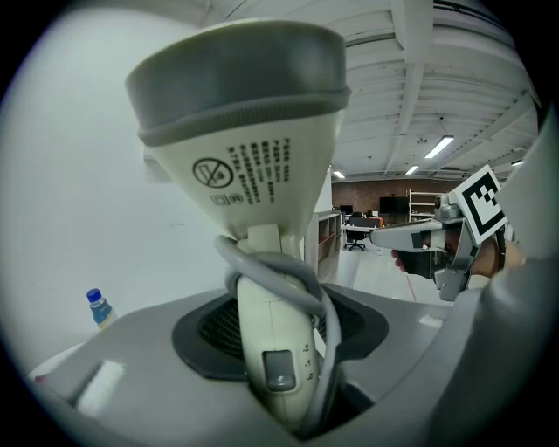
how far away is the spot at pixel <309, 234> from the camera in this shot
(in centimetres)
117.2 cm

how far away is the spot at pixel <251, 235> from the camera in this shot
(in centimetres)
7.7 cm

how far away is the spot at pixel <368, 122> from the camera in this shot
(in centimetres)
193.0 cm

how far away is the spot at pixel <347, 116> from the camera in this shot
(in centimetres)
185.6 cm

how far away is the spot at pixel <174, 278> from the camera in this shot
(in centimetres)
38.9 cm

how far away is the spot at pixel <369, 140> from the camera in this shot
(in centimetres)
265.4 cm

